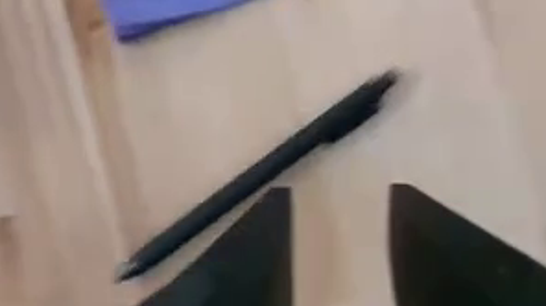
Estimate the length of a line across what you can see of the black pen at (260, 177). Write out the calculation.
Real span: about 14.7 cm
Endpoints: (118, 281), (397, 78)
Span in pixels = sqrt((397 - 118)^2 + (281 - 78)^2) = 345 px
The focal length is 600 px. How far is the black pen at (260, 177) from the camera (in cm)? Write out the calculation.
Distance from the camera = focal length * real span / span in pixels = 600 * 14.7 / 345 = 25.6 cm
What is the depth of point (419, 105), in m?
0.260
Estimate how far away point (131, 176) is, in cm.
25.7
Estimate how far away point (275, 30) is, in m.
0.263
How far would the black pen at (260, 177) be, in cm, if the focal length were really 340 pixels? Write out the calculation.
Distance from the camera = focal length * real span / span in pixels = 340 * 14.7 / 345 = 14.5 cm
